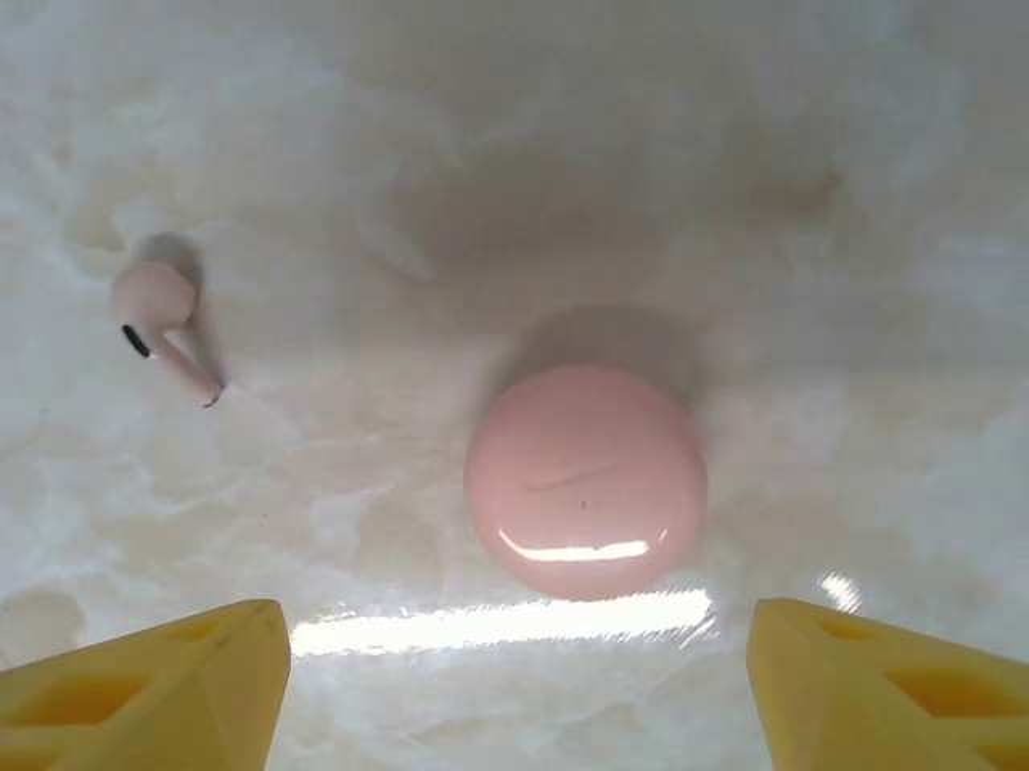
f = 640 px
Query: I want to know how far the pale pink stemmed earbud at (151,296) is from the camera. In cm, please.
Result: Approximately 13.3 cm.
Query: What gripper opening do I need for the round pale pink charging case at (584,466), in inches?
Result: About 1.9 in.
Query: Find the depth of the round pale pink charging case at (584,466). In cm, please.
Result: About 12.3 cm.
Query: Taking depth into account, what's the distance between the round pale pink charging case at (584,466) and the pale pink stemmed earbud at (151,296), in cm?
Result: I get 9.8 cm.
